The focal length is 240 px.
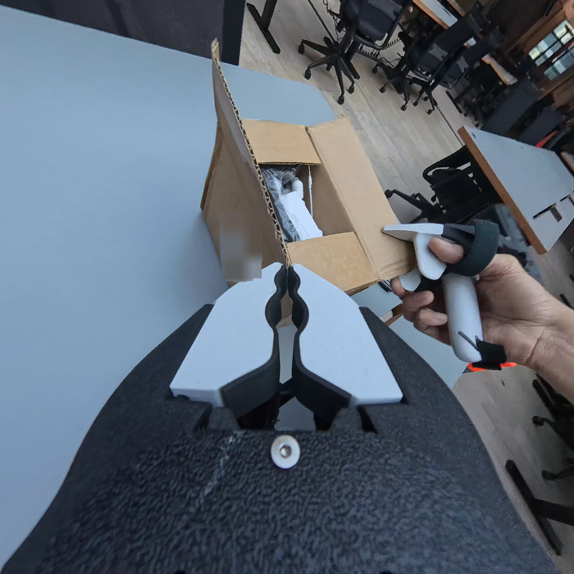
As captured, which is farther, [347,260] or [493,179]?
[493,179]

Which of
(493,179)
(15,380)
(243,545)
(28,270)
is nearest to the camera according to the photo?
(243,545)

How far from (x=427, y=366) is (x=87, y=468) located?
0.09m

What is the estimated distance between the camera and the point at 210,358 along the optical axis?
7.2 cm

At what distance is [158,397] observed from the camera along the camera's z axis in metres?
0.06

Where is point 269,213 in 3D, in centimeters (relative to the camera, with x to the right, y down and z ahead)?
(-1.1, -4.5, 14.8)

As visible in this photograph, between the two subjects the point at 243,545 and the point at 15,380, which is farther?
the point at 15,380

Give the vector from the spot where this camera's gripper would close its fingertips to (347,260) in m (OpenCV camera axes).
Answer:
(0.058, -0.014, 0.084)

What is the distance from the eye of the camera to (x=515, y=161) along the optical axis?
1577 mm

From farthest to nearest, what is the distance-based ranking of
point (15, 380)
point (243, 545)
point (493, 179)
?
point (493, 179) > point (15, 380) > point (243, 545)

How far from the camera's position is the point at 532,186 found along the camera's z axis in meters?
1.56

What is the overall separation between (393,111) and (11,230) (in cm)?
389.0

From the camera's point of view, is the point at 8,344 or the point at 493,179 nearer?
the point at 8,344

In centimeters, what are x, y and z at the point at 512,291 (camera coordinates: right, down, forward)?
(21.0, 0.4, 22.5)

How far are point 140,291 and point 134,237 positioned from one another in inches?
2.59

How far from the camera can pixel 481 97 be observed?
15.068 ft

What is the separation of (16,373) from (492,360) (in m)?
0.41

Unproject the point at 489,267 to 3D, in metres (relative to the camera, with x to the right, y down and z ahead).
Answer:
(0.195, -0.019, 0.231)

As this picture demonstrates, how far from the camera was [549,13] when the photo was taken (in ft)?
14.94

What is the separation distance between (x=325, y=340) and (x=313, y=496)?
42mm

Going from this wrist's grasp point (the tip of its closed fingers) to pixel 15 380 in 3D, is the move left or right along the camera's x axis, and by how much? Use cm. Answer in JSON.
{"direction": "left", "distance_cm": 21.7}

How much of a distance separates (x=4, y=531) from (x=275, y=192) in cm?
32.7

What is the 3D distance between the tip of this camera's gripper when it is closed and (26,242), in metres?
0.26

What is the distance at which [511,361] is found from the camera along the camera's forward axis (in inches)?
8.98

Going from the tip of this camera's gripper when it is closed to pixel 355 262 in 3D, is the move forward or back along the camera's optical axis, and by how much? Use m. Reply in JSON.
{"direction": "forward", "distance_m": 0.087}

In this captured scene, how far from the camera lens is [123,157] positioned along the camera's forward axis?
0.31m

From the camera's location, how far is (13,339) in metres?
0.20
